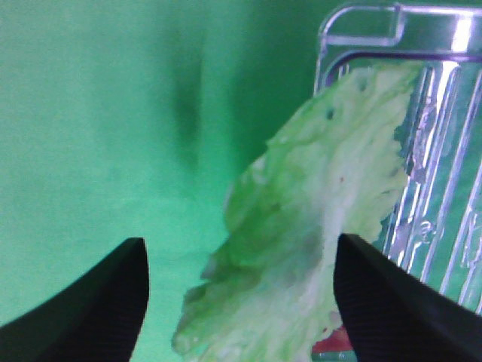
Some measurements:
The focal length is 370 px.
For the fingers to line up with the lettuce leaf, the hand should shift 6 mm right.
